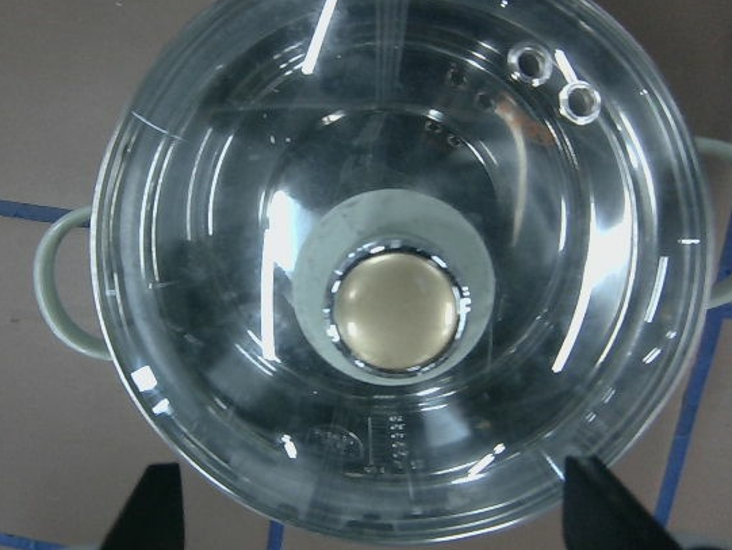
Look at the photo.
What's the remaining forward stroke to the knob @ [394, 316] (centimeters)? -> 3.5 cm
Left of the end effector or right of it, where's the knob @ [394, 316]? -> Right
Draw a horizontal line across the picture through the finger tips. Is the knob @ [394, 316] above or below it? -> Above
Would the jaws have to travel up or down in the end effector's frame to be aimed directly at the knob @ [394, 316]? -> Up
